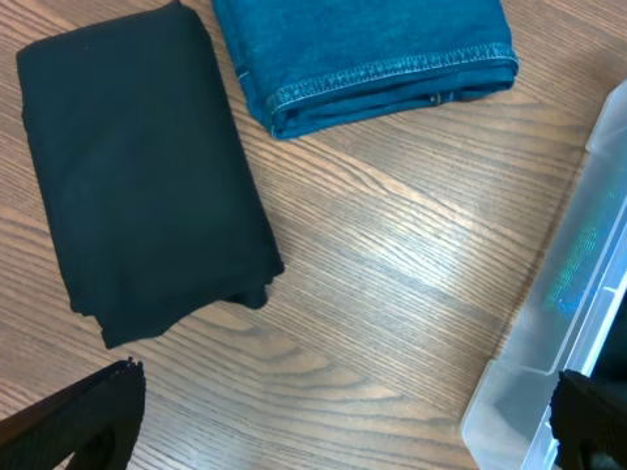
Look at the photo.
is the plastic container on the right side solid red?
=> no, it's clear, see-through plastic.
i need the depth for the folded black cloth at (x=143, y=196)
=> I'd estimate 31.3 cm.
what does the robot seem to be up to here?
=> it looks like it's handling folded clothes, maybe packing them into a bin.
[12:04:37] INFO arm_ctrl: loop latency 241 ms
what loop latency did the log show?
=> the log shows a loop latency of 241 ms.
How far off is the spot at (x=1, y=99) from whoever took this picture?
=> Somewhere near 36.8 cm.
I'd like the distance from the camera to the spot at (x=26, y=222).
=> 35.9 cm, roughly.
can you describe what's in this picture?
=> it's a view down onto a wood-grain surface with a folded black piece of fabric on the left and a folded blue denim item at the top. a clear plastic bin sits along the right edge, partly out of frame. two dark gripper fingers poke in from the bottom corners.
